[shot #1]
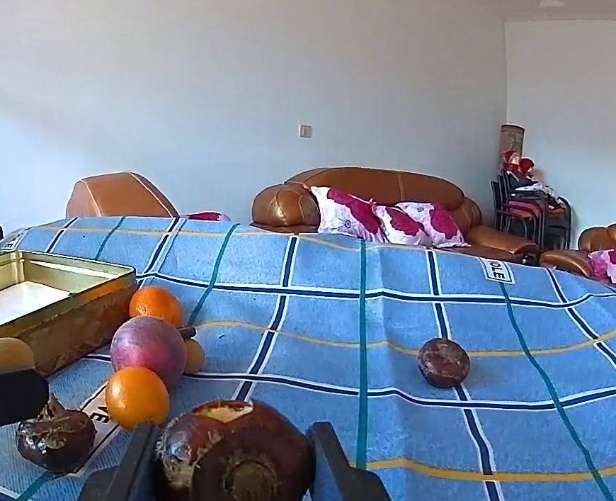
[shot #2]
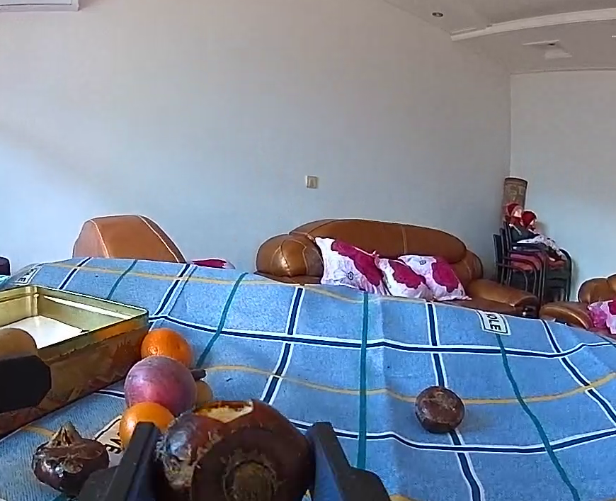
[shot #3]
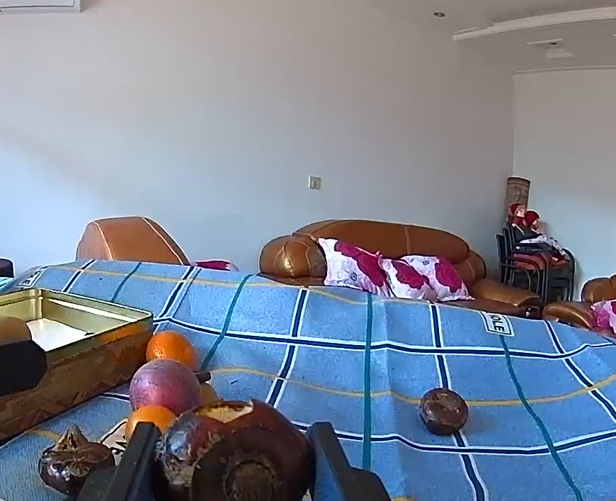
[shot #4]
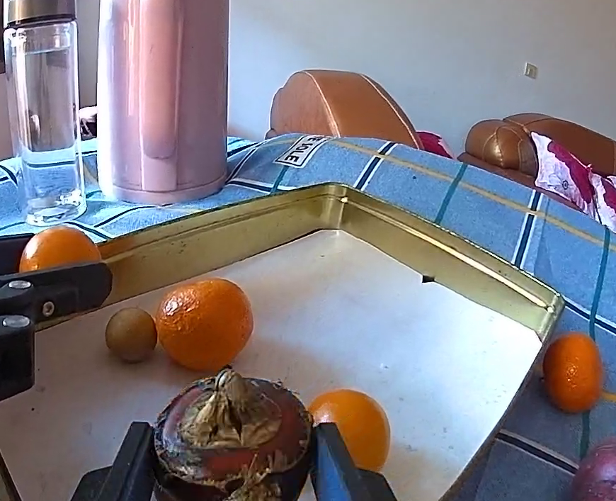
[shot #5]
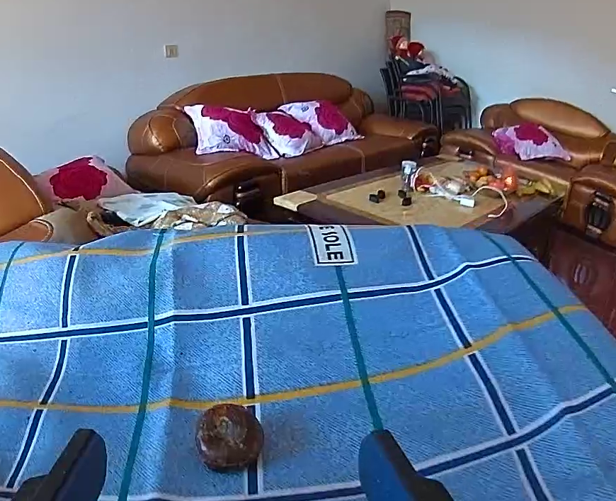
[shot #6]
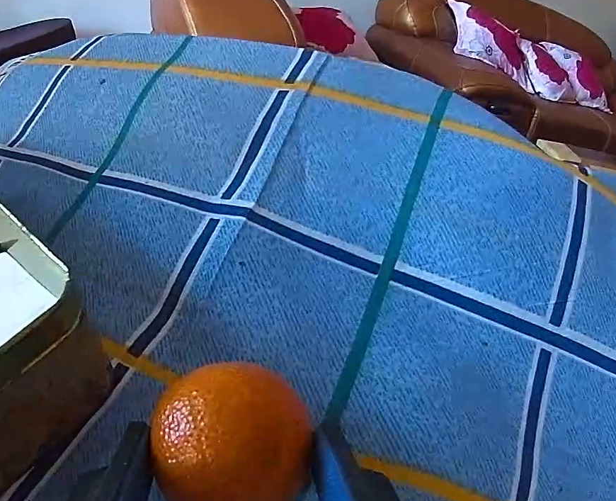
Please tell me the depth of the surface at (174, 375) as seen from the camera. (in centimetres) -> 15 cm.
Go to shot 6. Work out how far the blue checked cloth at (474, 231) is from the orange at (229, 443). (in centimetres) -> 13 cm.
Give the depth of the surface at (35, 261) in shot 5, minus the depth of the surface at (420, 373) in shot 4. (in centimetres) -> 13 cm.
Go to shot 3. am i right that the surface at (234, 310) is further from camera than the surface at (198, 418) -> Yes.
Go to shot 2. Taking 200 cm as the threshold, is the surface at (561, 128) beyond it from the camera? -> Yes.
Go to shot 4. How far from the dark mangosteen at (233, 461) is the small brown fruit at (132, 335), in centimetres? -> 12 cm.
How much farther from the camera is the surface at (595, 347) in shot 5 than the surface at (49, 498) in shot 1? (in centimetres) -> 9 cm.
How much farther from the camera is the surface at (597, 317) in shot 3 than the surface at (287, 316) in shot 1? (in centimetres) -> 231 cm.
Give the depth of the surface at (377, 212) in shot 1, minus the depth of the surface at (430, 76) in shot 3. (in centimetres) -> -95 cm.
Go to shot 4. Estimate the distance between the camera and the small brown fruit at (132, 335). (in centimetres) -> 19 cm.
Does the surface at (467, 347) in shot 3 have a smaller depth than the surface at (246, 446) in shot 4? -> No.
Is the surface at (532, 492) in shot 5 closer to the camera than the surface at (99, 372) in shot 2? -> Yes.
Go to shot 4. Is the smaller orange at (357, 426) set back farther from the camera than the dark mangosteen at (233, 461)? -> Yes.
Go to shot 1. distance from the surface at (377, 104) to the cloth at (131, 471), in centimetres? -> 357 cm.
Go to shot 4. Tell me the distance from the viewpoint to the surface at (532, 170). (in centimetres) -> 221 cm.
